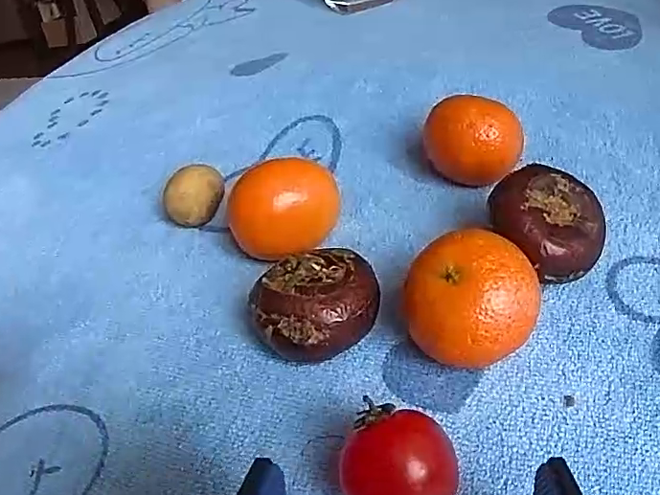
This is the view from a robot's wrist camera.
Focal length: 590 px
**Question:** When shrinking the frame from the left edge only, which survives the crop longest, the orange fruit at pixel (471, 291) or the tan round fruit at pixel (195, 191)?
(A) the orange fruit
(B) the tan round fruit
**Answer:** (A) the orange fruit

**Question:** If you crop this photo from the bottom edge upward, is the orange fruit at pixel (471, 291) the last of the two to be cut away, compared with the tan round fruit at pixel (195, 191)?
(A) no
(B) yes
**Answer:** (A) no

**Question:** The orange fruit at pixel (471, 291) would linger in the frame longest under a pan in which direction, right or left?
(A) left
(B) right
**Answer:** (B) right

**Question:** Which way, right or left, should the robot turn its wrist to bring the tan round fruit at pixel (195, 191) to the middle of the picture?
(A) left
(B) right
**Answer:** (A) left

